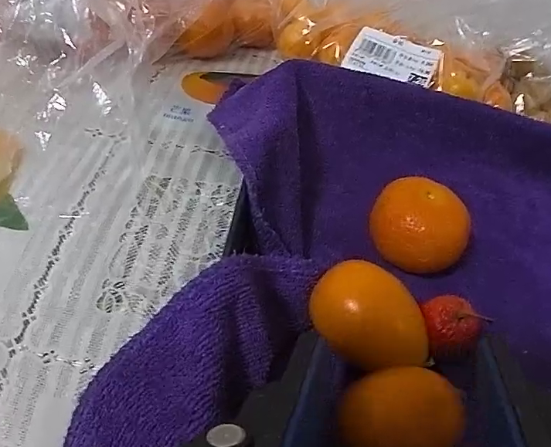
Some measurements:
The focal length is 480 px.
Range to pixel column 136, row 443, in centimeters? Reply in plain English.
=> From the viewpoint of this photo, pixel column 136, row 443 is 9.9 centimeters away.
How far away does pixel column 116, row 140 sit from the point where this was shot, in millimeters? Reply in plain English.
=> The distance from the camera to pixel column 116, row 140 is 230 millimeters.
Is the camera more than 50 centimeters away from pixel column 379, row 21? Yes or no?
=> No
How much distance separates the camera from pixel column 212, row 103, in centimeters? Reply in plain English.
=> From the viewpoint of this photo, pixel column 212, row 103 is 26.3 centimeters away.
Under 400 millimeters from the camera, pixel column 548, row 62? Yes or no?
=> Yes
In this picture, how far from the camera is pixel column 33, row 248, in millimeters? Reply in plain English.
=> From the lens, pixel column 33, row 248 is about 175 millimeters away.
